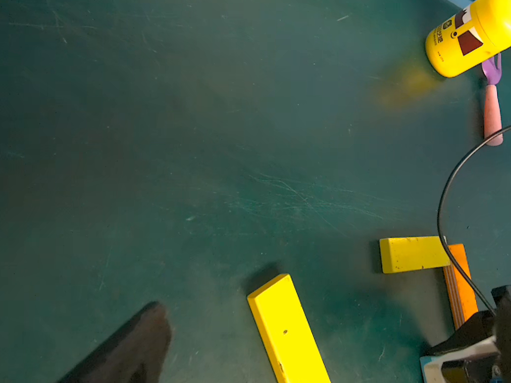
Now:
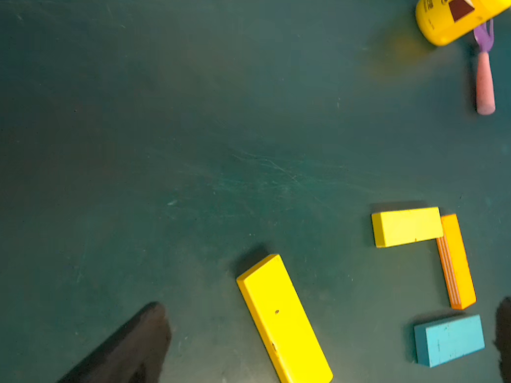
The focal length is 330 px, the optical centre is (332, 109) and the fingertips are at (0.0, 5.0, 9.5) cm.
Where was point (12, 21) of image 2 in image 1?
[57, 43]
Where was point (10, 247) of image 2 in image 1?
[41, 252]
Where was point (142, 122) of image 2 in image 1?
[167, 140]
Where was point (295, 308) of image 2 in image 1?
[303, 329]
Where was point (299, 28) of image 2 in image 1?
[315, 57]
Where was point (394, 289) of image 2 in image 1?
[400, 317]
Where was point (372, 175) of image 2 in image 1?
[381, 201]
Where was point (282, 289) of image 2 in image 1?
[290, 309]
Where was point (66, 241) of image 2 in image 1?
[92, 250]
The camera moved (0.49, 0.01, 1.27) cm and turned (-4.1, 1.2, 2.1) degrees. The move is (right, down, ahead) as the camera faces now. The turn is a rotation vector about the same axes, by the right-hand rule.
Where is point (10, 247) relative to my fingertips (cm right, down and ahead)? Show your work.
In image 1: (41, 252)
Lens distortion: small
With the camera's turn undone = (41, 252) rotated by (4.1, -1.2, -2.1) degrees = (42, 238)
Disparity in x = 42 - 10 = 32 px
Pixels from centre = 42 - 332 = -290 px
Depth = (focal length * move right - pixels from centre * move ahead) / disparity = (330 * 0.49 - (-290) * 1.27) / 32 = (161.7 - (-368.3)) / 32 = 530 / 32 = 16.6 cm
Right of the camera ≈ -16.3 cm
Down from the camera ≈ 6.4 cm
Offset = (right, down, depth) - fingertips = (-16.3, 6.4, 16.6) - (0.0, 5.0, 9.5) = (-16.3, 1.4, 7.1) cm
Between the fingers? no
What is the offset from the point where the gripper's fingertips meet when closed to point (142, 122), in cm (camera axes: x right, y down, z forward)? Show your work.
In image 1: (167, 140)
Lens distortion: small
With the camera's turn undone = (167, 140) rotated by (4.1, -1.2, -2.1) degrees = (160, 123)
Disparity in x = 160 - 142 = 18 px
Pixels from centre = 160 - 332 = -172 px
Depth = (focal length * move right - pixels from centre * move ahead) / disparity = (330 * 0.49 - (-172) * 1.27) / 18 = (161.7 - (-218.44)) / 18 = 380.14 / 18 = 21.1 cm
Right of the camera = (x - centre x) * depth / focal length = (142 - 332) * 21.1 / 330 = -12.1 cm
Down from the camera = (y - centre y) * depth / focal length = (122 - 109) * 21.1 / 330 = 0.8 cm
Offset = (right, down, depth) - fingertips = (-12.1, 0.8, 21.1) - (0.0, 5.0, 9.5) = (-12.1, -4.2, 11.6) cm
Between the fingers? no
